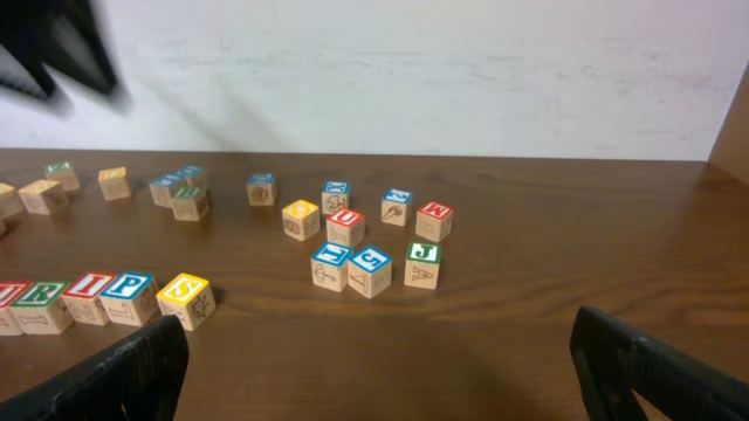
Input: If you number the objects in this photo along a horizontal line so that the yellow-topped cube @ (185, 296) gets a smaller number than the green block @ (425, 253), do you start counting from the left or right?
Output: left
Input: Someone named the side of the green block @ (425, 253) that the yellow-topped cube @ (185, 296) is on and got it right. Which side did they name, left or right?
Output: left
